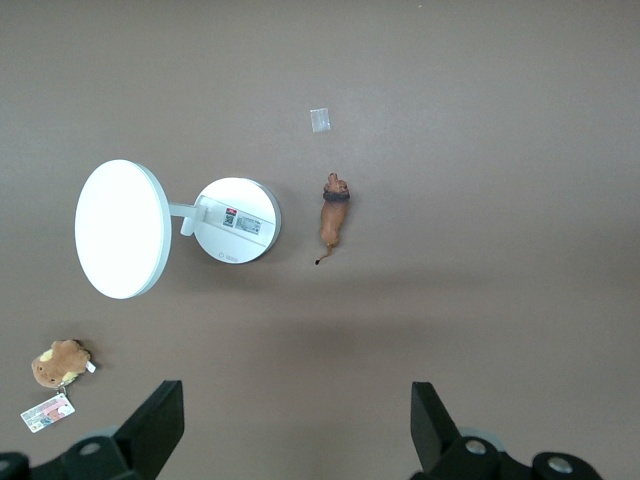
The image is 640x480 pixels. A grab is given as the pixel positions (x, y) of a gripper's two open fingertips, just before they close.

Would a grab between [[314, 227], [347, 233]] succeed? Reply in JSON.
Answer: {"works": true}

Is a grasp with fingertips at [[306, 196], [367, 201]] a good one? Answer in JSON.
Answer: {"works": true}

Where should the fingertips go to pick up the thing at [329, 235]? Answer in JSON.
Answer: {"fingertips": [[314, 207], [354, 215]]}

